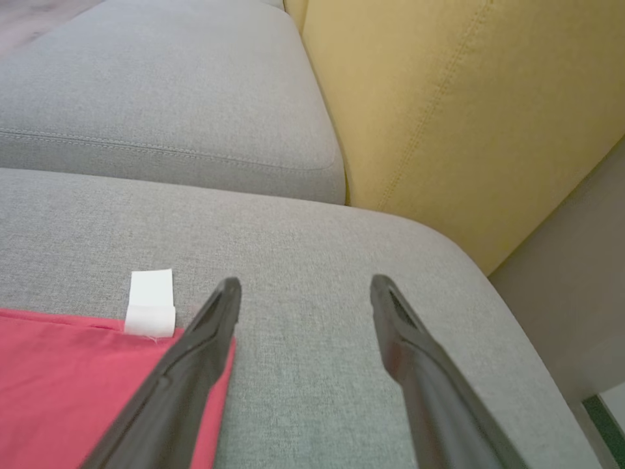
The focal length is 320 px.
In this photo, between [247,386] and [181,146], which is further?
[181,146]

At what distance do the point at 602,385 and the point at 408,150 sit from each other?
0.59 meters

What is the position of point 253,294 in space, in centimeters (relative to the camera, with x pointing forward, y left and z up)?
(22.2, 4.2, -4.2)

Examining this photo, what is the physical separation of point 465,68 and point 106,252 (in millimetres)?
387

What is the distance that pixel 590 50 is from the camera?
34.3cm

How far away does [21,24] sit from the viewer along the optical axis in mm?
1483

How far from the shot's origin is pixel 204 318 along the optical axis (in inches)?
3.36

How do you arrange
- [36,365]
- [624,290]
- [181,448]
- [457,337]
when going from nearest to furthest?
1. [181,448]
2. [36,365]
3. [457,337]
4. [624,290]

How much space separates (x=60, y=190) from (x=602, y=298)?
66.6 centimetres

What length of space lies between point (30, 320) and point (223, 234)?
0.453ft

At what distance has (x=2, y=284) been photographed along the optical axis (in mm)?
176

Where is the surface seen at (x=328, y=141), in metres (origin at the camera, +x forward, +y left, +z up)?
(0.523, -0.025, 0.146)

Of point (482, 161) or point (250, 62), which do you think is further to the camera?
point (250, 62)

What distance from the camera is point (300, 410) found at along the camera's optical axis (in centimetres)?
17.2

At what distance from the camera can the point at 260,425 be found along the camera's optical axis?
160mm

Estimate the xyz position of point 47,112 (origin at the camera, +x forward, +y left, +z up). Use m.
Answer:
(0.385, 0.327, 0.151)

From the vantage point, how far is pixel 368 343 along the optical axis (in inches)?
8.62

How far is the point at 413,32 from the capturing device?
41.1 centimetres

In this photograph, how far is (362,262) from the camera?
28.7cm

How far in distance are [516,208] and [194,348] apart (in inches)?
20.89

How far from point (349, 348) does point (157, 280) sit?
136 millimetres

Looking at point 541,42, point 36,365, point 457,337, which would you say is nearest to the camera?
point 36,365

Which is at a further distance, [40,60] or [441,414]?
[40,60]
